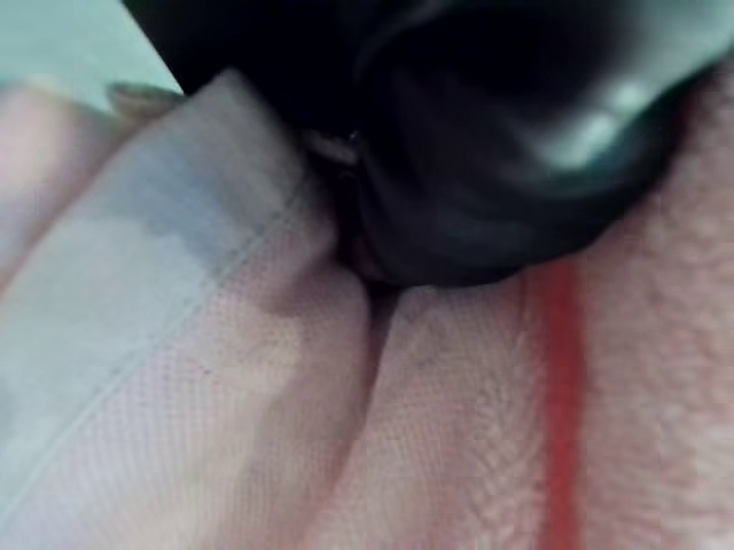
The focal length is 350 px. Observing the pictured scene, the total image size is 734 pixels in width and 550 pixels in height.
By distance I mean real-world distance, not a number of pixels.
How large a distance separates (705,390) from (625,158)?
3.9 centimetres

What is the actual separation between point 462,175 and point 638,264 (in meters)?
0.036

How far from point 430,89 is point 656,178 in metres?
0.043

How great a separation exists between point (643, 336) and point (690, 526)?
30 mm

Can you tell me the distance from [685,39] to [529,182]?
0.087 ft

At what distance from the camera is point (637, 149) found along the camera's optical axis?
5.7 centimetres

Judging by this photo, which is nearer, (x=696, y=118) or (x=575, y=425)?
(x=696, y=118)

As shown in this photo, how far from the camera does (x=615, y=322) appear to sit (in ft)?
0.225

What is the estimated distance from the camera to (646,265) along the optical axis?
0.063 meters

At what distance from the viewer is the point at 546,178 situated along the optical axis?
6.0 cm

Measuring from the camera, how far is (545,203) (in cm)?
6.4

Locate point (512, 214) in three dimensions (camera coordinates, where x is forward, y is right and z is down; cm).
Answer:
(6.8, 2.7, -1.4)

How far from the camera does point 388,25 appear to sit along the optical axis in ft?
0.206

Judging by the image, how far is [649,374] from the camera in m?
0.062

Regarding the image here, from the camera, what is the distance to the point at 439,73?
0.062m

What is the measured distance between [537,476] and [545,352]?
0.028 m

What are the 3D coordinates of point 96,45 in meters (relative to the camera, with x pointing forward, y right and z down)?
(0.145, -0.117, -0.101)

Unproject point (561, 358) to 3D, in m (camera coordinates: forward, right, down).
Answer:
(0.079, 0.042, 0.016)

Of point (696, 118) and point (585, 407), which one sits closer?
point (696, 118)

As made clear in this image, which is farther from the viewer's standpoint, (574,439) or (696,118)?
(574,439)

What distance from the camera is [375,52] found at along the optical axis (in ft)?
0.220
